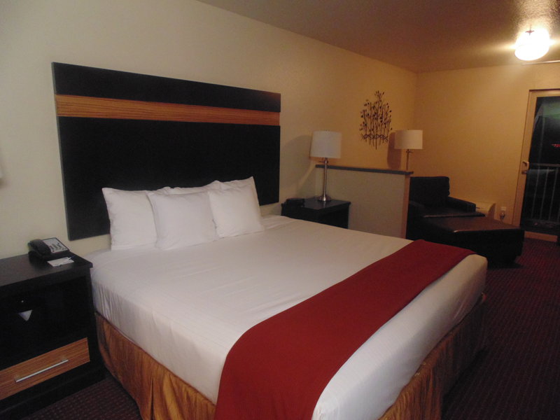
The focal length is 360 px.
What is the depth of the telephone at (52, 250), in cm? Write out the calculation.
Edges: (29, 252), (68, 248)
Real size parallel to the image plane ~ 23.9 cm
Size in the image = sqrt((68 - 29)**2 + (252 - 248)**2) = 39 px
Depth = focal length * real size / size in the image = 360 * 23.9 / 39 = 220.6 cm
